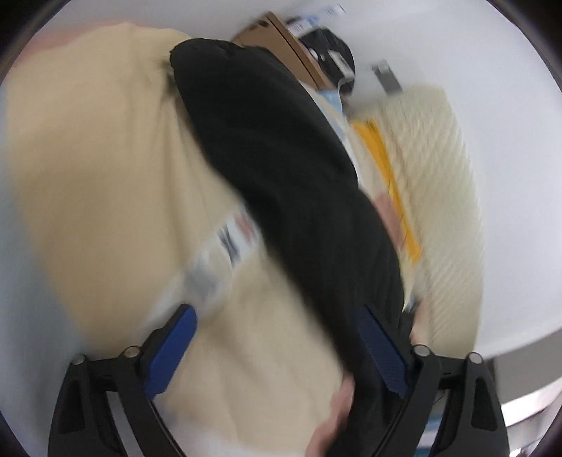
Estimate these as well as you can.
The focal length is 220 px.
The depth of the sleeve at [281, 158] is 16.5 cm.
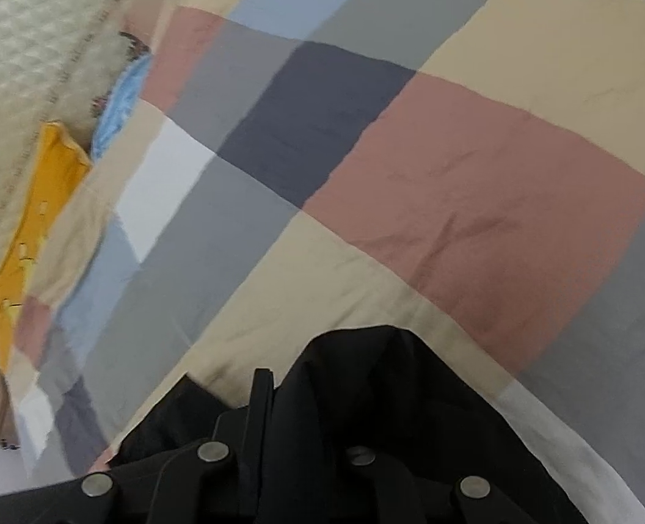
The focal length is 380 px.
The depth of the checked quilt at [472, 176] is 27.0 cm.
